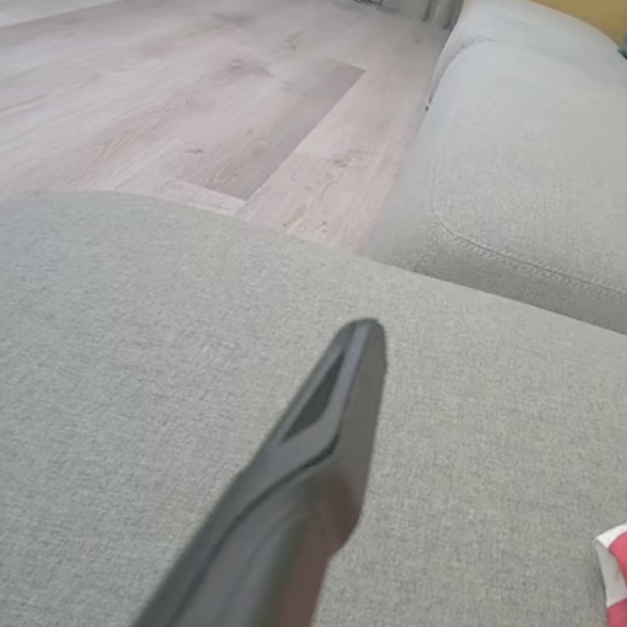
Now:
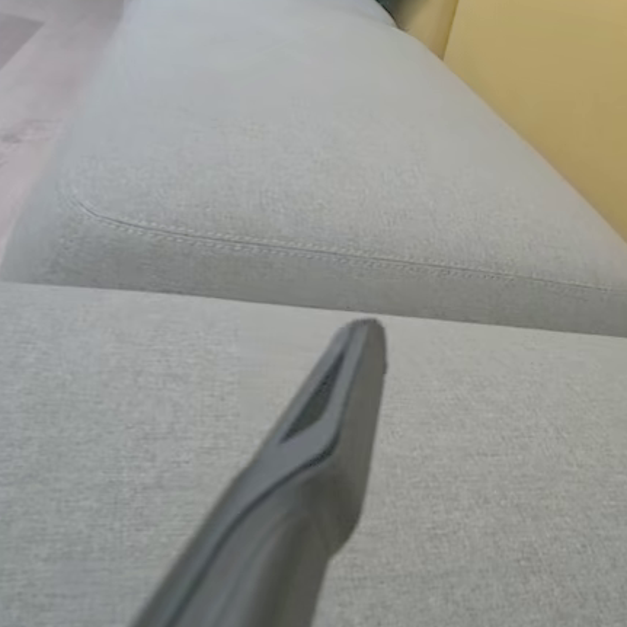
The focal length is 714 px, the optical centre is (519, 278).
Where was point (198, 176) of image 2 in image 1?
[524, 215]
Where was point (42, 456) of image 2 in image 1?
[471, 384]
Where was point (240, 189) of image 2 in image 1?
[554, 230]
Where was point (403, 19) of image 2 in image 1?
out of view
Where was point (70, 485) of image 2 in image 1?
[490, 405]
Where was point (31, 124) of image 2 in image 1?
[353, 153]
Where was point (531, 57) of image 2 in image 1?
out of view
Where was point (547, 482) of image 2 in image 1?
out of view
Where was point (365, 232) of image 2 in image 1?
out of view
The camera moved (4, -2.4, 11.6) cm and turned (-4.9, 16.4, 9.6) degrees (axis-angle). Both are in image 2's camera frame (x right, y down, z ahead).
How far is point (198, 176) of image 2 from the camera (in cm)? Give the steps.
Match in image 1: (524, 215)
Lens distortion: small
With the camera's turn undone = (524, 215) rotated by (4.9, -16.4, -9.6) degrees = (297, 167)
Disparity in x = 297 - 198 = 99 px
Pixels from centre = 297 - 519 = -222 px
Depth = (focal length * move right - pixels from centre * move ahead) / disparity = (714 * 4 - (-222) * 11.6) / 99 = (2856 - (-2575.2)) / 99 = 5431.2 / 99 = 54.9 cm
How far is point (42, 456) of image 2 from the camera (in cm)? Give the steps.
Match in image 1: (471, 384)
Lens distortion: too large to triangulate
Depth by eye ≈ 24.1 cm
